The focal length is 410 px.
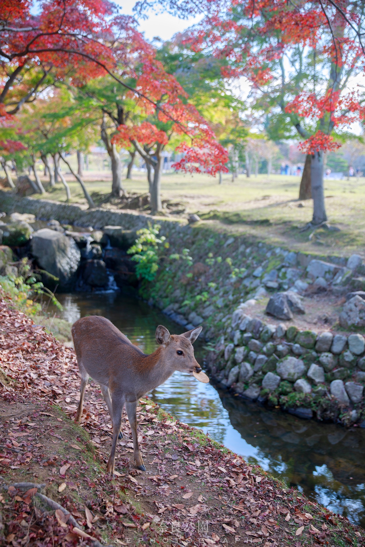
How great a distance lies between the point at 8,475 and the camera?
387 centimetres

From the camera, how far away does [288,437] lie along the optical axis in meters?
8.20

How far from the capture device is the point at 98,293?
19250 mm

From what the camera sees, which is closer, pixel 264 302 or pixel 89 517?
pixel 89 517

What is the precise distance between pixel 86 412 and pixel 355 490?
178 inches

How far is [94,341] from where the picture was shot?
219 inches

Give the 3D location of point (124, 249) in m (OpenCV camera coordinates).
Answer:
(-3.02, -1.25, 21.25)

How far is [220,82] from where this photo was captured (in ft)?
60.7

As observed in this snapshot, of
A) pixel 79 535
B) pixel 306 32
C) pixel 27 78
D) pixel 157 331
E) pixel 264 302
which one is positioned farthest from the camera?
pixel 27 78

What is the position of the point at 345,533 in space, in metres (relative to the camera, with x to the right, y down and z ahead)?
(2.02, 3.24, 5.05)

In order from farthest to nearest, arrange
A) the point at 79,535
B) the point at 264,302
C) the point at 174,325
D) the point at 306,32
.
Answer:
the point at 174,325, the point at 264,302, the point at 306,32, the point at 79,535

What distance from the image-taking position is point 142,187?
3500cm

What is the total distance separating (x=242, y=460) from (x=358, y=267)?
735 cm

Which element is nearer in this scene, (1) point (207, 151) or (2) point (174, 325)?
(1) point (207, 151)

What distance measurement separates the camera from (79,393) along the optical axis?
22.5ft

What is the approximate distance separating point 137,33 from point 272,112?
6.44 metres

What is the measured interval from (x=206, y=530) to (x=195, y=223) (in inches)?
636

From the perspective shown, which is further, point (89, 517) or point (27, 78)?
point (27, 78)

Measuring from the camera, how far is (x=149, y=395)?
953cm

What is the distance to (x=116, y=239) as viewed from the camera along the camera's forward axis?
21.7 m

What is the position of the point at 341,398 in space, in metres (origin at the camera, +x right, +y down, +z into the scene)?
(3.50, 2.75, 8.92)

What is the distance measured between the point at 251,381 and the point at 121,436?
4.81 m

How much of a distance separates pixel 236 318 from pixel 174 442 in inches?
220
